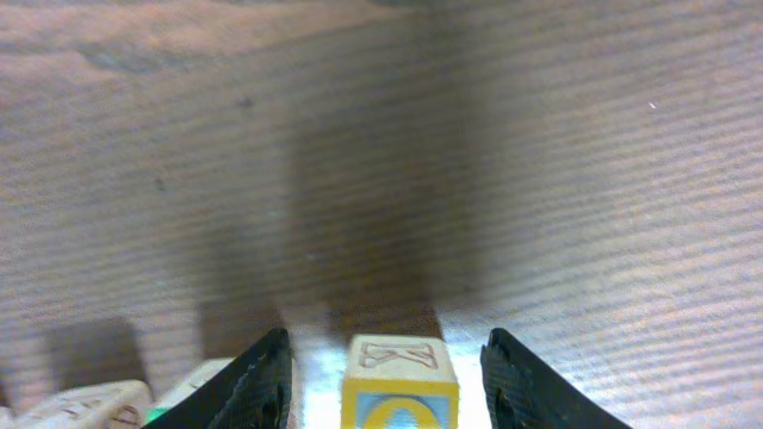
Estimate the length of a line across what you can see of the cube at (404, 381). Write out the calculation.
True size ~ 2.6 cm
Edge pixels: (343, 381), (457, 381)
Size in pixels = 457 - 343 = 114 px
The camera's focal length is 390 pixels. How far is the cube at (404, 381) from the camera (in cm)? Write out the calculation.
Depth = focal length * true size / size in pixels = 390 * 2.6 / 114 = 8.9 cm
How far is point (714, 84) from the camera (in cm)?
11.7
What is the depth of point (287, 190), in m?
0.121
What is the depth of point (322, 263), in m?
0.122
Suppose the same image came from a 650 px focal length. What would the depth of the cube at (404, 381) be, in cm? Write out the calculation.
Depth = focal length * true size / size in pixels = 650 * 2.6 / 114 = 14.8 cm
